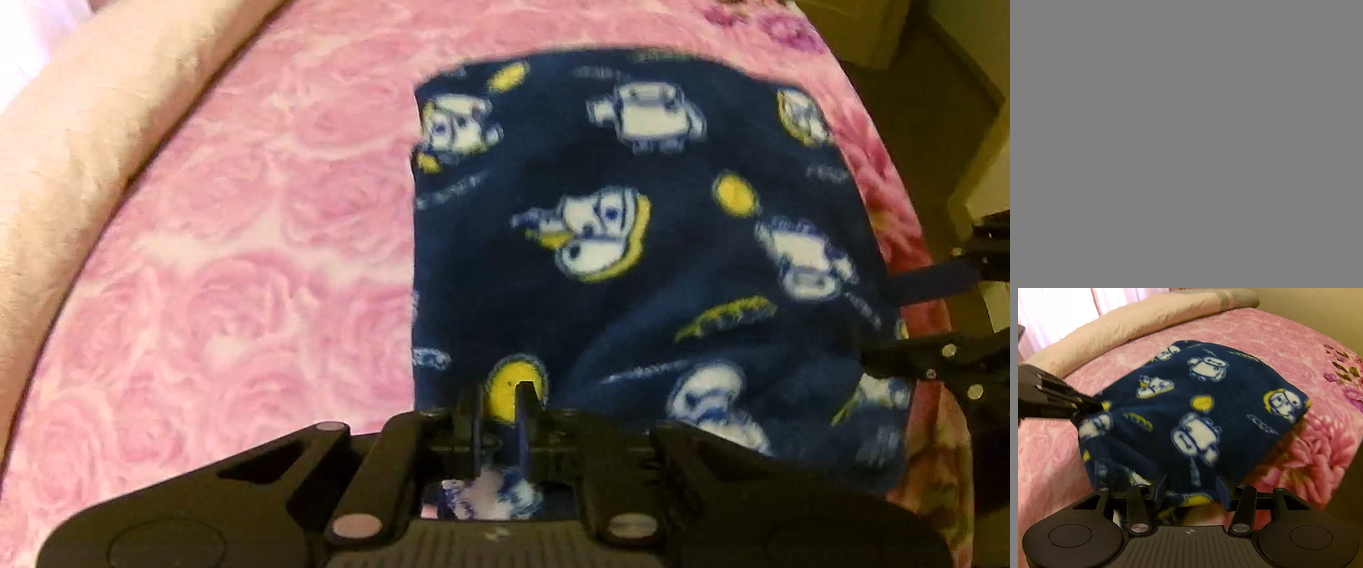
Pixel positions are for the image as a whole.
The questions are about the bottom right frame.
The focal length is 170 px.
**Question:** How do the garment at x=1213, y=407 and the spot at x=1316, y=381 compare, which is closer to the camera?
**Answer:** The garment at x=1213, y=407

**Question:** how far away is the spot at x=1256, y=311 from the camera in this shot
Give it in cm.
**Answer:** ~76.7 cm

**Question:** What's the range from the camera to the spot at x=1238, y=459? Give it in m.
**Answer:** ~0.174 m

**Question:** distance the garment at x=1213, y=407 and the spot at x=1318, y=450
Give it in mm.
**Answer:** ~175 mm

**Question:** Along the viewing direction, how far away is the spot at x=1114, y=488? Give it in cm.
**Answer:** ~14.3 cm

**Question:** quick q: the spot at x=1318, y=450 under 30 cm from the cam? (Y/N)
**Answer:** Y

